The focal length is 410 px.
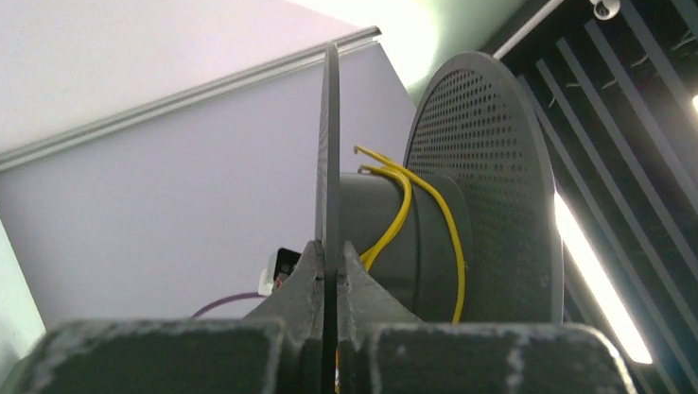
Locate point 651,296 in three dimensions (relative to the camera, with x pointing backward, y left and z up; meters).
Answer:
(-2.024, -1.490, -0.490)

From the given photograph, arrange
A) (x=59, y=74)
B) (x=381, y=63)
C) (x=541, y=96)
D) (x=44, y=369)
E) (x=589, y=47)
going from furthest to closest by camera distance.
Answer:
(x=541, y=96)
(x=589, y=47)
(x=381, y=63)
(x=59, y=74)
(x=44, y=369)

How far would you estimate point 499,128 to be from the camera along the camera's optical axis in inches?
5.77

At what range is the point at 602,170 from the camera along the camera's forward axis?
1.944 metres

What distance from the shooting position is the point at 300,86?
1003mm

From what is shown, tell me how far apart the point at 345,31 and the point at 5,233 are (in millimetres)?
849

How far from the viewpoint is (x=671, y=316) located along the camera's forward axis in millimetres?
2013

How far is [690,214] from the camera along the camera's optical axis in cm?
177.1

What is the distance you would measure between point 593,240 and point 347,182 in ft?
7.947

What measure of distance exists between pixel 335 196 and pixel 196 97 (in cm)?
90.1

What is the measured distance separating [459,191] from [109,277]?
84.1 centimetres

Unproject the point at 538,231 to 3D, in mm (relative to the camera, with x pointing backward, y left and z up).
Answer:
(-121, -56, -10)

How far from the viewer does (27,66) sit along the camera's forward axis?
61.5 cm

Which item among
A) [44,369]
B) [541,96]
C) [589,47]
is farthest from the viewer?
[541,96]

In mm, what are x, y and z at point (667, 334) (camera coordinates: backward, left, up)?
(-2008, -1556, -676)

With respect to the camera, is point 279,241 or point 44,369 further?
point 279,241

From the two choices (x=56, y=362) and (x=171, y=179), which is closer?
(x=56, y=362)

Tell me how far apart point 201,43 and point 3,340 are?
595 millimetres

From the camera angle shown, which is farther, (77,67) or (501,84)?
(77,67)

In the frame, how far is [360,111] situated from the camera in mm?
1033

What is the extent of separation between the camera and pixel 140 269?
0.826 m

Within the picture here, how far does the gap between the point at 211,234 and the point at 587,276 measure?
7.203ft

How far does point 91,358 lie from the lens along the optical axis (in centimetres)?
3.2
